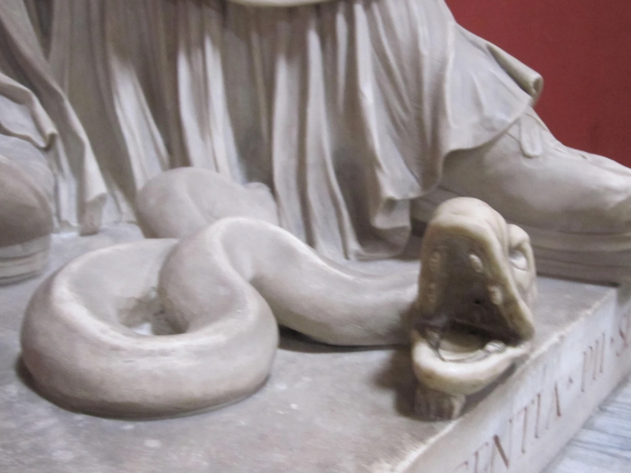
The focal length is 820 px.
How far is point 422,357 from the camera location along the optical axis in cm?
92

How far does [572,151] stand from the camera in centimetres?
137

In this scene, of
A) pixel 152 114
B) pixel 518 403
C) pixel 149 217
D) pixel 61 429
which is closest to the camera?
pixel 61 429

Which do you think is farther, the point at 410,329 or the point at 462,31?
the point at 462,31

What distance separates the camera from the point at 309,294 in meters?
1.06

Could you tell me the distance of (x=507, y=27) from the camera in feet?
7.92

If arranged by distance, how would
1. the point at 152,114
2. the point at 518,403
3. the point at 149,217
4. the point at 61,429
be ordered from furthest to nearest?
the point at 152,114 > the point at 149,217 > the point at 518,403 > the point at 61,429

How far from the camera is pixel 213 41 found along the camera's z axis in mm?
1436

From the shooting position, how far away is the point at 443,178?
1.38 metres

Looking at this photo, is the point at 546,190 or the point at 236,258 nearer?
the point at 236,258

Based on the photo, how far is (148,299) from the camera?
1085 millimetres

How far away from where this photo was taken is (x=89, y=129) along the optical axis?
158 cm

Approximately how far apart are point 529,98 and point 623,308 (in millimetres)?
387

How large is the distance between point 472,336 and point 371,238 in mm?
443

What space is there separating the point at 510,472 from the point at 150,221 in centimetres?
64

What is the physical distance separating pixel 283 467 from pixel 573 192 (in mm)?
714

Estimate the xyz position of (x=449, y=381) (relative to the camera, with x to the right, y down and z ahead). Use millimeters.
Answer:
(145, 157, 885)

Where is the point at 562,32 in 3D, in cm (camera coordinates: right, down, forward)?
(72, -60, 240)

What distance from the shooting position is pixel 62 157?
151 centimetres

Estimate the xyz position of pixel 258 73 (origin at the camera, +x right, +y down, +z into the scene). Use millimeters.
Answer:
(-98, -282, 1436)

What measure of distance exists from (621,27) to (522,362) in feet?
5.32

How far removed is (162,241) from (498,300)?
48 cm
